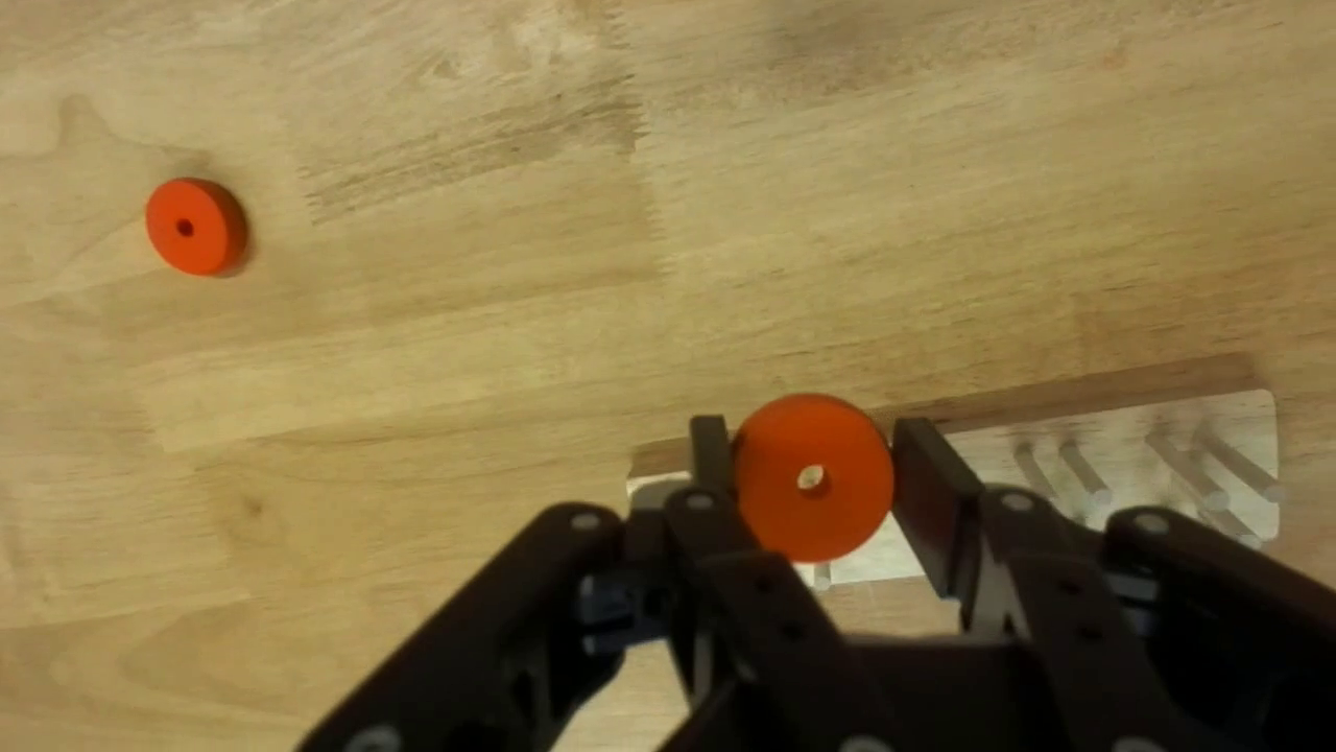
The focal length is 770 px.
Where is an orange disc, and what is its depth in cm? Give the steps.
Position in the image: (800, 429)
Edge pixels: (802, 394), (827, 560)
Size in pixels = √((827 − 802)² + (560 − 394)²) = 168 px
Physical size ≈ 3.6 cm
Distance from the camera = focal length × physical size ÷ size in pixels = 770 × 3.6 ÷ 168 = 16.5 cm
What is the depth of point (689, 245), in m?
0.271
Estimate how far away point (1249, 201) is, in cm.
23.6
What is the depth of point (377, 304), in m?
0.300
